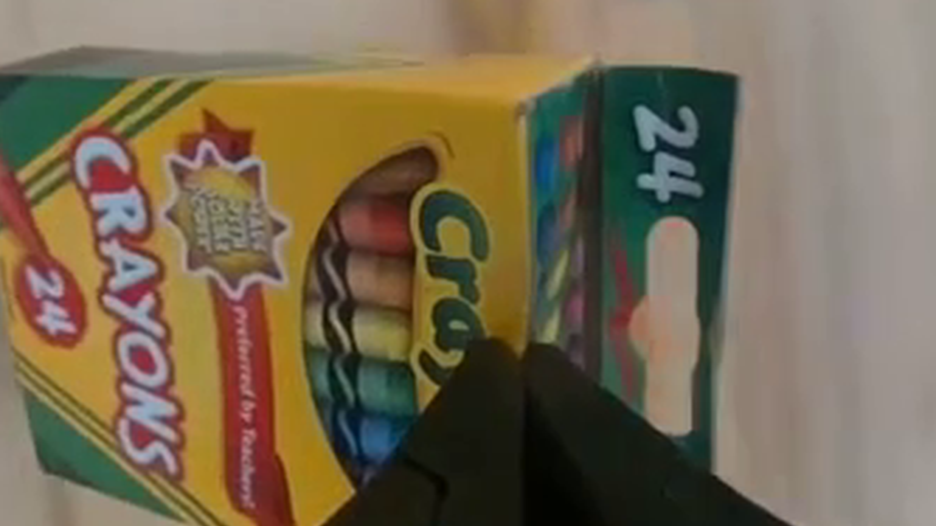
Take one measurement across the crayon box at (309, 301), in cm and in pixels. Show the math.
Actual size ≈ 11.0 cm
Edges: (3, 296), (716, 309)
Apparent size = √((716 - 3)² + (309 - 296)²) = 713 px
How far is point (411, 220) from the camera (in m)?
0.106
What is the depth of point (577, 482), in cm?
7.2
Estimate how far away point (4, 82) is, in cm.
13.1
